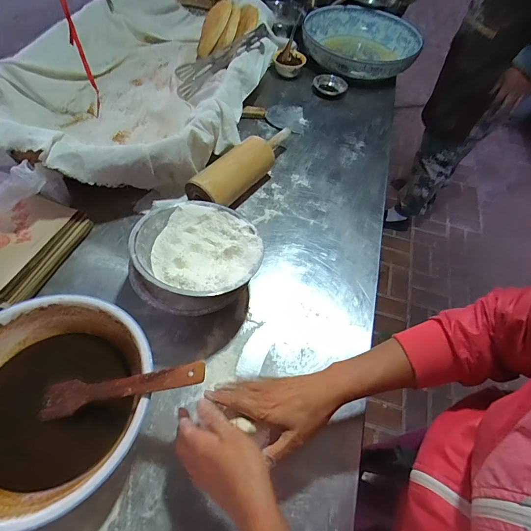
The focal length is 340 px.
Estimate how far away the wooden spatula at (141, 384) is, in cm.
41.4
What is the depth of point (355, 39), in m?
0.998
